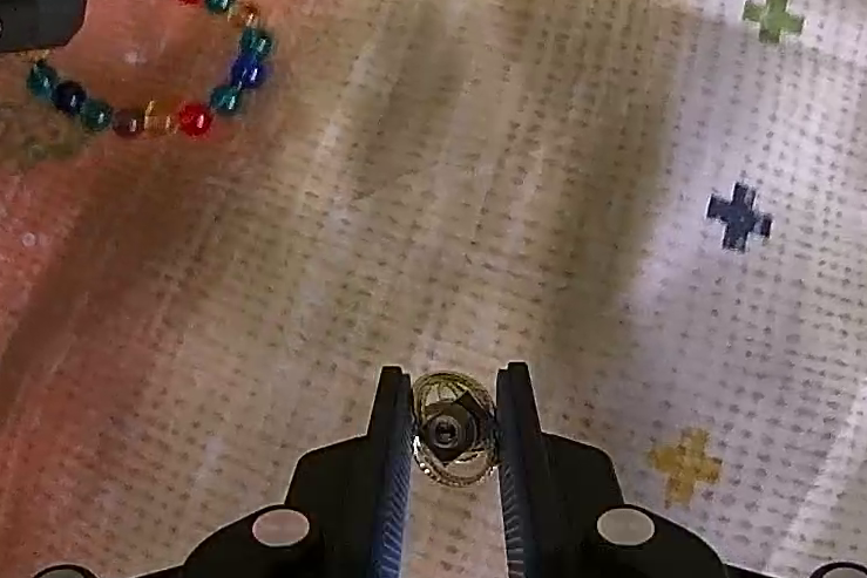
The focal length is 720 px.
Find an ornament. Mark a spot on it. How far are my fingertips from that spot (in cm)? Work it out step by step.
Where the fingertips would meet: pixel (470, 420), depth ≈ 12.9 cm
Ornament: pixel (454, 443), depth ≈ 11.9 cm
Ahead = object depth − fingertip depth = 11.9 − 12.9 = -1.0 cm
Right of the fingertips ≈ -0.3 cm
Down from the fingertips ≈ 0.1 cm
Total distance = √(ahead² + right² + down²) = √((-1.0)² + (-0.3)² + 0.1²) = 1.0 cm
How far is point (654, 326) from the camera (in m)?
0.151
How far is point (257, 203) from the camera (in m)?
0.170
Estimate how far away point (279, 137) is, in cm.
17.6
